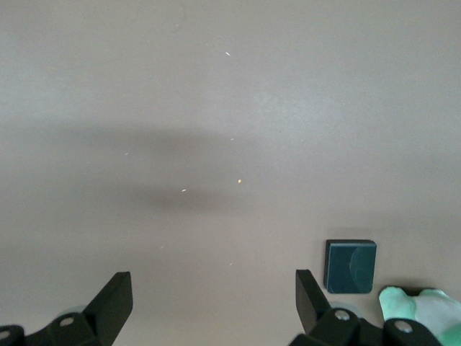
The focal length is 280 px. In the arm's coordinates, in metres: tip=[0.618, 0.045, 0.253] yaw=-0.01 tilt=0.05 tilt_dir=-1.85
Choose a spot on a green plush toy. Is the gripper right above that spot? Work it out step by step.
Green plush toy: pixel (437, 311)
Going straight down, the gripper lands at: (225, 188)
Error right in the image ≈ 0.275 m
Error up in the image ≈ -0.151 m
Image right, in the arm's axes = (cos(yaw), sin(yaw)) = (cos(-0.01), sin(-0.01)) = (1.000, -0.010)
Image up, in the arm's axes = (-sin(yaw), cos(yaw)) = (0.010, 1.000)
Move = error right · image right + error up · image up = 0.275 · (1.000, -0.010) + (-0.151) · (0.010, 1.000) = (0.273, -0.154) m
Target = tip + move = (0.618, 0.045) + (0.273, -0.154) = (0.891, -0.109) m
Length of the move = √(0.273² + (-0.154)²) = 0.313 m
Lined up (within 0.02 m)? 0.313 ≥ 0.02, so no
